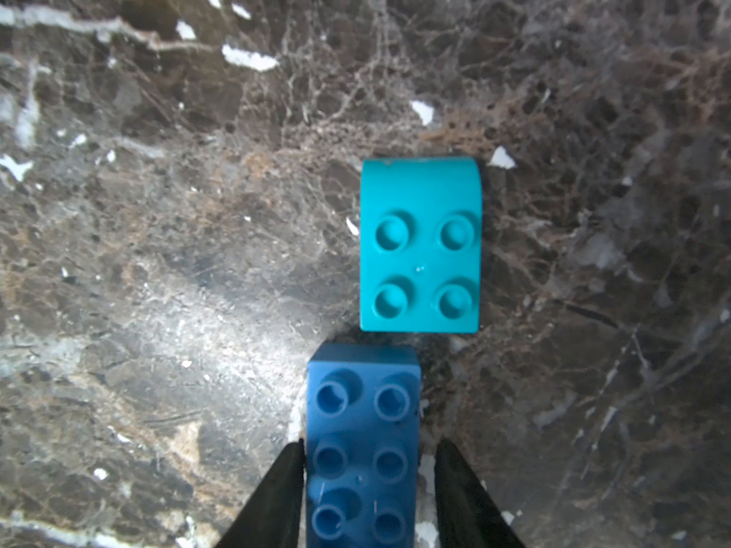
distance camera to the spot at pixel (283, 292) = 10.4 centimeters.
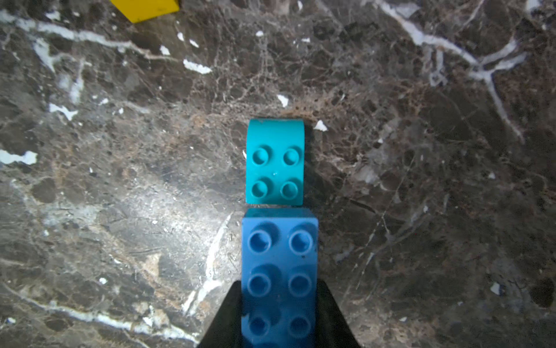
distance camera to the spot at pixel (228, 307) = 7.4 centimeters.
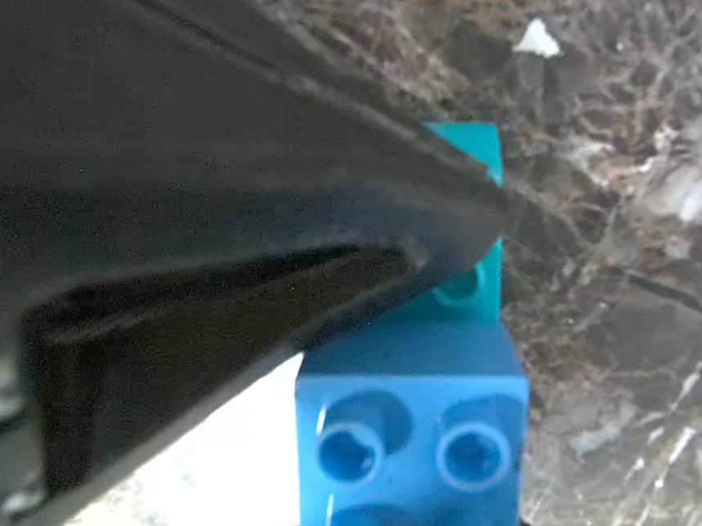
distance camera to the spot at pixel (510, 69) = 10.3 centimeters.
